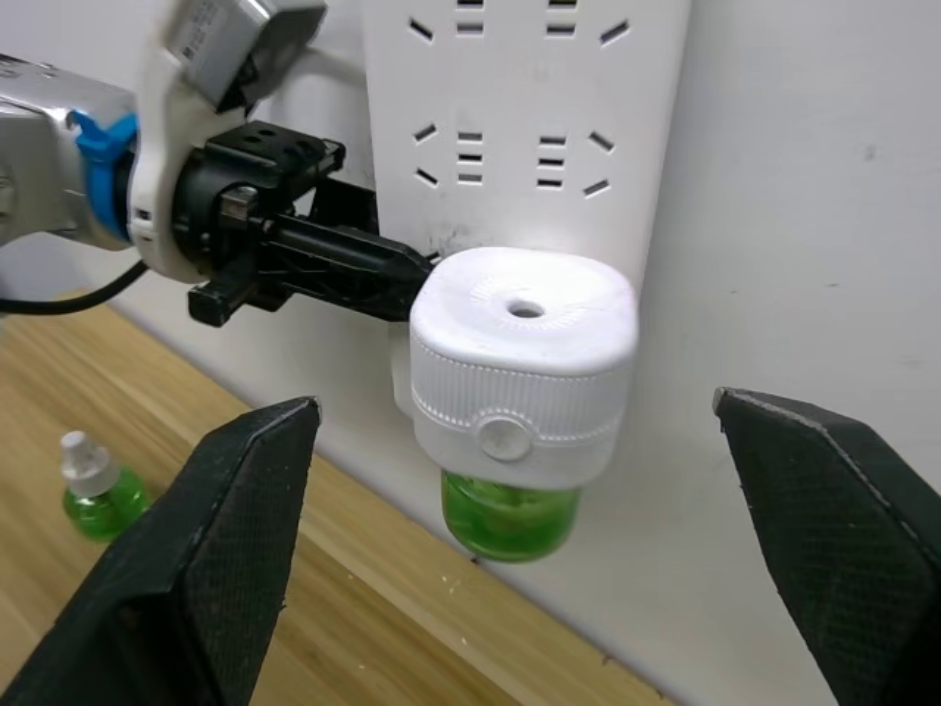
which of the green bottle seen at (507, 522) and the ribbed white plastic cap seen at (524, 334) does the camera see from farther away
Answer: green bottle
